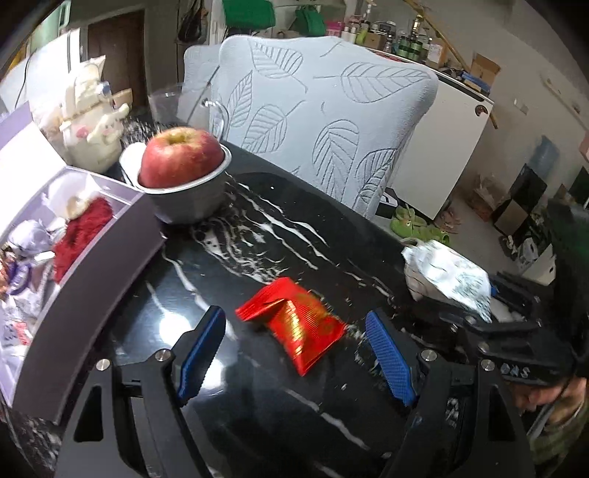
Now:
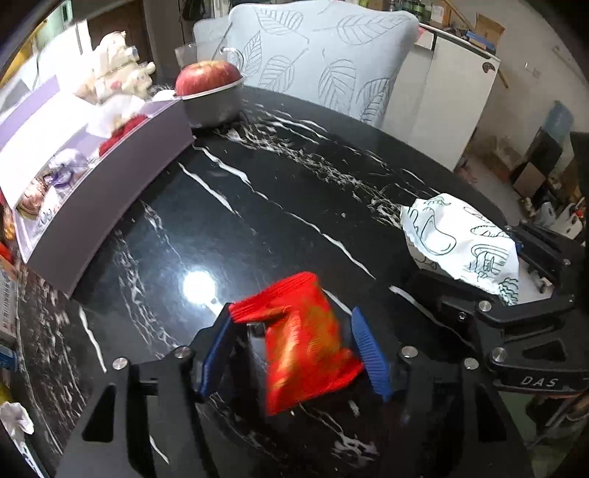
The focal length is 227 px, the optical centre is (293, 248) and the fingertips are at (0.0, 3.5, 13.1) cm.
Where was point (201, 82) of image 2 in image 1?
[169, 170]
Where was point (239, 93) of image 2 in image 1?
[220, 176]
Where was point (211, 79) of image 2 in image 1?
[182, 167]
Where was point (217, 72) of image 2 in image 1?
[190, 156]
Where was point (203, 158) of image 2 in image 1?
[175, 279]
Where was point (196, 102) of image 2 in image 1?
[164, 197]
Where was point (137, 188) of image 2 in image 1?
[105, 312]
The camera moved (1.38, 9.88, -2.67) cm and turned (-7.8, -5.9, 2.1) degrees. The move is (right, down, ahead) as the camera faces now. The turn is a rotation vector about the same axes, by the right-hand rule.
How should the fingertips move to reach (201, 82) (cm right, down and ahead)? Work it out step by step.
In image 1: (169, 170)
Lens distortion: too large to triangulate
Estimated depth ≈ 17.7 cm
Right of the camera ≈ -9.8 cm
Down from the camera ≈ -17.7 cm
Offset = (right, down, depth) - fingertips = (-9.8, -17.7, 17.7) - (0.0, 3.5, 13.1) = (-9.8, -21.2, 4.6) cm
Between the fingers? no
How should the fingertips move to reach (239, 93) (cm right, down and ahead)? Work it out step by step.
In image 1: (220, 176)
Lens distortion: too large to triangulate
Estimated depth ≈ 21.5 cm
Right of the camera ≈ -6.4 cm
Down from the camera ≈ -18.3 cm
Offset = (right, down, depth) - fingertips = (-6.4, -18.3, 21.5) - (0.0, 3.5, 13.1) = (-6.4, -21.8, 8.4) cm
Between the fingers? no
